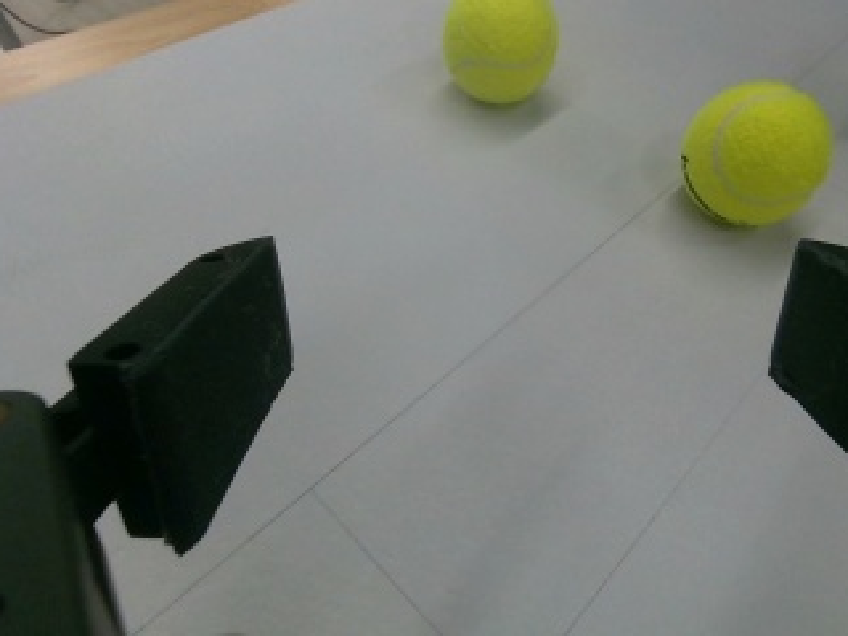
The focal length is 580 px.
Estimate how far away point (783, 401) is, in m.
0.231
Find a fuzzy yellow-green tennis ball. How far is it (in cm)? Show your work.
Location: (759, 133)
Opposite edges: (756, 83), (756, 223)
Apparent size = 223 - 83 = 140 px
Real size ≈ 6.3 cm
Depth = focal length * real size / apparent size = 580 * 6.3 / 140 = 26.1 cm
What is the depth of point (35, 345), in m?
0.220
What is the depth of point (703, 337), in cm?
24.8
